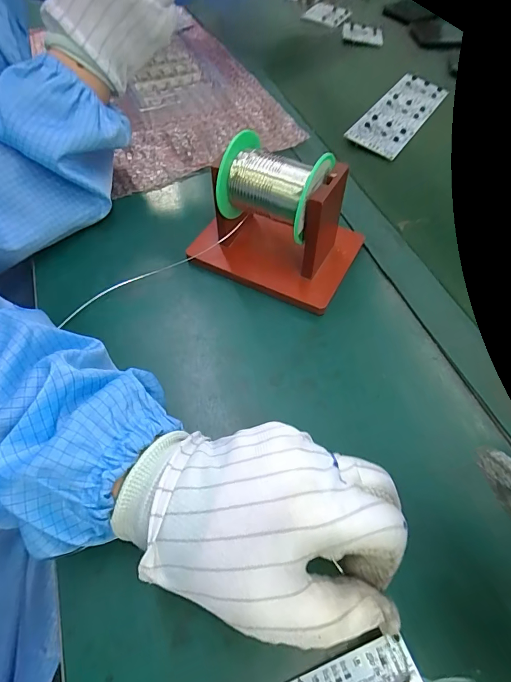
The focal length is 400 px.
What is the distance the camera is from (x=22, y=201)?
349mm

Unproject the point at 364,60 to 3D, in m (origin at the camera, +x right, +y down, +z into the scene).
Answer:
(0.182, -0.469, 0.670)

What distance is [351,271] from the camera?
360 mm

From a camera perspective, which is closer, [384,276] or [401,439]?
[401,439]

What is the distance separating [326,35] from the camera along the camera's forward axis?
701 mm

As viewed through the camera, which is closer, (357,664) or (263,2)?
(357,664)

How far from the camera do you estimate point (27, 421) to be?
0.198 m

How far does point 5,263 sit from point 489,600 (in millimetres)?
443

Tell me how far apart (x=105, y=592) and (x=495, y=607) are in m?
0.227

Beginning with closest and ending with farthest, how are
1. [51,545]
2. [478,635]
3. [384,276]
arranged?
[51,545] → [478,635] → [384,276]

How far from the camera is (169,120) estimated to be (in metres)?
0.496

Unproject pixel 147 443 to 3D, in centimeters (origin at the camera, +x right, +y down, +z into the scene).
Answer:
(-5.5, 5.3, 20.5)

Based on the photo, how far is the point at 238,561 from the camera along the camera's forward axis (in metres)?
0.163

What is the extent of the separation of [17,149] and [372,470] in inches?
14.50

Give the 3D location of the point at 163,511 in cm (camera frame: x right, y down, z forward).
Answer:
(-4.1, 7.6, 18.0)

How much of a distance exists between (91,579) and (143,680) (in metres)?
0.058

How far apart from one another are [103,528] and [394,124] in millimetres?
546

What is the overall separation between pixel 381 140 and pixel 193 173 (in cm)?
23.5

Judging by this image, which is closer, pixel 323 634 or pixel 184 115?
pixel 323 634

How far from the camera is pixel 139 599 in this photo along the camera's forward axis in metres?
0.230

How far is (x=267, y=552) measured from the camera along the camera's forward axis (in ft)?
0.529

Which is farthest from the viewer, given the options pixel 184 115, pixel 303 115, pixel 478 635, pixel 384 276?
pixel 303 115

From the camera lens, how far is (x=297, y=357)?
12.44 inches
